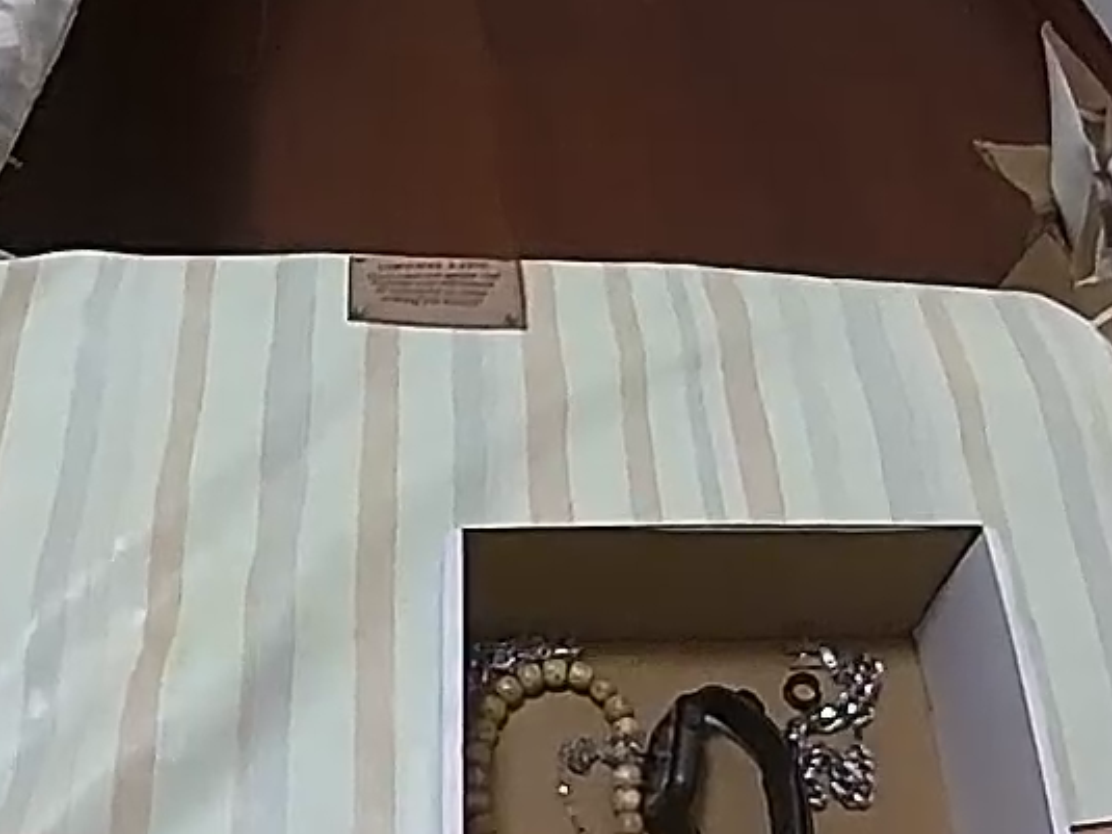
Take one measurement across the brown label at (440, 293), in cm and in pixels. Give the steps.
True size ≈ 7.5 cm
Edge pixels: (347, 290), (524, 296)
Size in pixels = √((524 − 347)² + (296 − 290)²) = 177 px
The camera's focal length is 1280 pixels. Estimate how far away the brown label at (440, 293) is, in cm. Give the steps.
Distance from the camera = focal length × true size / size in pixels = 1280 × 7.5 / 177 = 54.2 cm
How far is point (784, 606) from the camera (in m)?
0.423
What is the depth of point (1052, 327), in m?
0.520
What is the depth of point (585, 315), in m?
0.531
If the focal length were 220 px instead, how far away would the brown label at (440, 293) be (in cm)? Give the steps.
Distance from the camera = focal length × true size / size in pixels = 220 × 7.5 / 177 = 9.3 cm
